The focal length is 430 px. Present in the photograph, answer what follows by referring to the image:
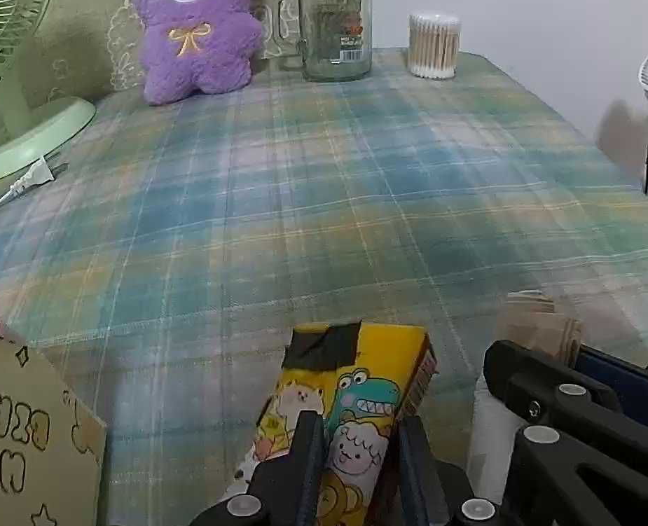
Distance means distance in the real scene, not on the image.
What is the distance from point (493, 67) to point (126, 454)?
546mm

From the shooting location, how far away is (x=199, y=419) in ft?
0.526

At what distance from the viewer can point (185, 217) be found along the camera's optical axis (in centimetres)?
26.3

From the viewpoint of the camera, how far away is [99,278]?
0.751 ft

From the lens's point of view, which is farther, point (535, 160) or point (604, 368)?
point (535, 160)

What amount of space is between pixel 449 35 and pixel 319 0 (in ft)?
0.462

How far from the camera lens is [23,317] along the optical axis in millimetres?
211

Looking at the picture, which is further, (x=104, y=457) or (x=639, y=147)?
(x=639, y=147)

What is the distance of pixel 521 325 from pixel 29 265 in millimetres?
293

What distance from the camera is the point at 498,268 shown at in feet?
0.692

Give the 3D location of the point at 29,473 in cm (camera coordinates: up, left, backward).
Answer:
(-5.8, 8.9, -9.5)

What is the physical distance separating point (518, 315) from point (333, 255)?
11.2 centimetres

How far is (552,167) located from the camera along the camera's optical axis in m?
0.288

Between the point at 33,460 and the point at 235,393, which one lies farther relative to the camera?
the point at 235,393

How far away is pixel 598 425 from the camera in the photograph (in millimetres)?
68

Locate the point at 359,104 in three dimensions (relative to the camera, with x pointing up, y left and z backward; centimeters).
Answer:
(14.7, -3.0, -37.8)

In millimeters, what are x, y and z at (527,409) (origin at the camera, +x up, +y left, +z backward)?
(-37, -53, -99)

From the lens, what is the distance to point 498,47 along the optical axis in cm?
52.8

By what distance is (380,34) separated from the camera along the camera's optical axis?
50.6cm

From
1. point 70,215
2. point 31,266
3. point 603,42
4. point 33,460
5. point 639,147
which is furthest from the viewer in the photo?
point 639,147

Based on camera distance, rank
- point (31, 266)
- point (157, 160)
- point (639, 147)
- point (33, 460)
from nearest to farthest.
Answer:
1. point (33, 460)
2. point (31, 266)
3. point (157, 160)
4. point (639, 147)

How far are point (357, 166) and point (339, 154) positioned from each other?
0.90 inches

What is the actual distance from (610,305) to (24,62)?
0.687 metres
